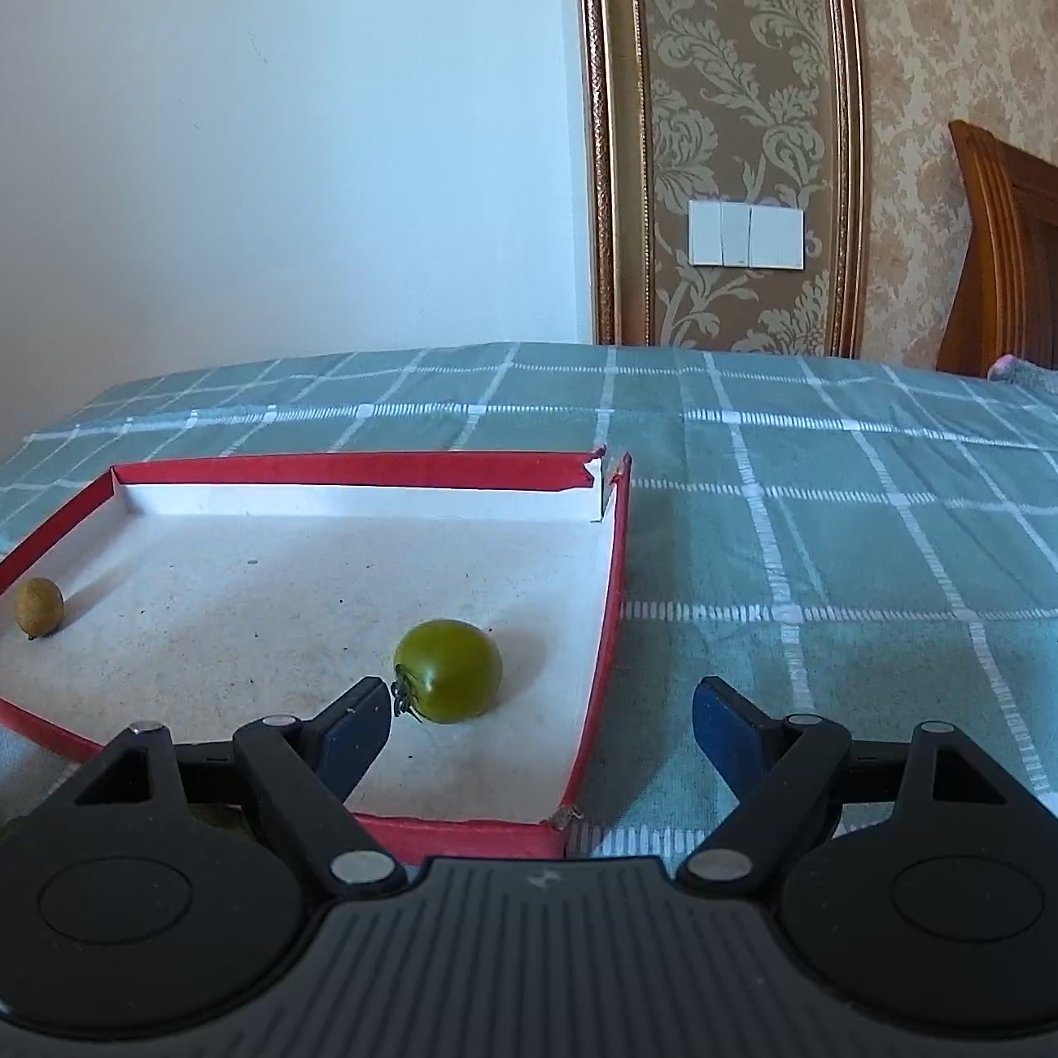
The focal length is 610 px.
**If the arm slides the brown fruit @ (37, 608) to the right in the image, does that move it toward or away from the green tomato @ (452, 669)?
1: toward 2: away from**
1

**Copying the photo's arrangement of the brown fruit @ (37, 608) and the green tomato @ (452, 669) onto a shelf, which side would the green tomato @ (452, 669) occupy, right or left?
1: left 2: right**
2

